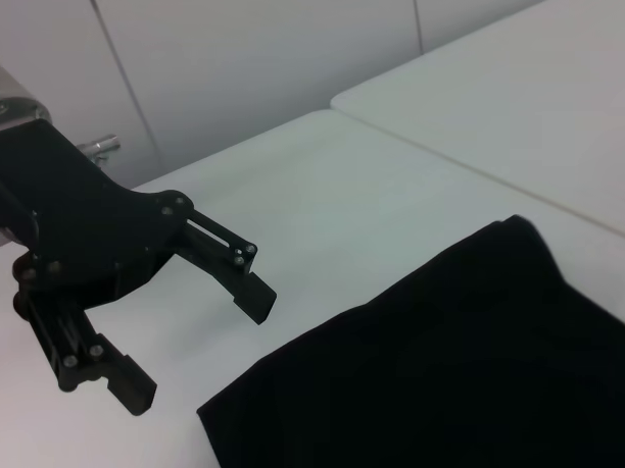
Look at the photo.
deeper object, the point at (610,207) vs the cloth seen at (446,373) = The point at (610,207)
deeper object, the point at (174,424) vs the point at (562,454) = The point at (174,424)
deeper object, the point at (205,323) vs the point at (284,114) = The point at (284,114)
